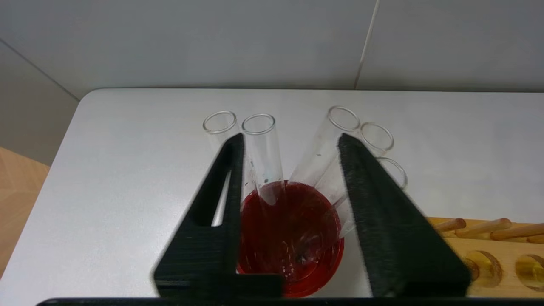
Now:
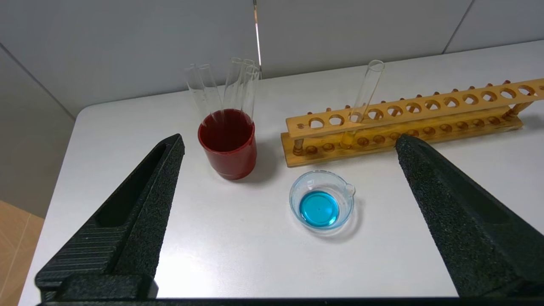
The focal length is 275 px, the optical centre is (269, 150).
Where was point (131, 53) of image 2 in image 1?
[148, 26]
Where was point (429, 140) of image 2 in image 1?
out of view
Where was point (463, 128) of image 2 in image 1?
out of view
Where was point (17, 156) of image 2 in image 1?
[25, 128]
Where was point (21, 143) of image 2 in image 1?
[25, 116]
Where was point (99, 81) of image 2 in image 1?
[104, 60]
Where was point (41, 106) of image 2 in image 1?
[34, 81]
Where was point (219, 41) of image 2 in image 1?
[299, 21]
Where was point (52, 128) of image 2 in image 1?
[55, 107]
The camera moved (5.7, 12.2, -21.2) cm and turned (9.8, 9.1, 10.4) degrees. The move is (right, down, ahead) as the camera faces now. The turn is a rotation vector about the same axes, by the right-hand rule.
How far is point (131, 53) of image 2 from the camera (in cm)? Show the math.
Match in image 1: (148, 26)
Lens distortion: small
Corrected for the turn = (148, 26) rotated by (-9.8, -9.1, -10.4) degrees = (83, 98)
Disparity in x = 83 - 131 = -48 px
Pixels from centre = 83 - 269 = -186 px
Depth = (focal length · move right - pixels from centre · move ahead) / disparity = (275 · 5.7 - (-186) · (-21.2)) / (-48) = (1567.5 - 3943.2) / (-48) = -2375.7 / (-48) = 49.5 cm
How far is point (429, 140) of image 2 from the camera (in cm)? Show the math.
Match in image 1: out of view, so can't triangulate
Depth by eye ≈ 45.8 cm
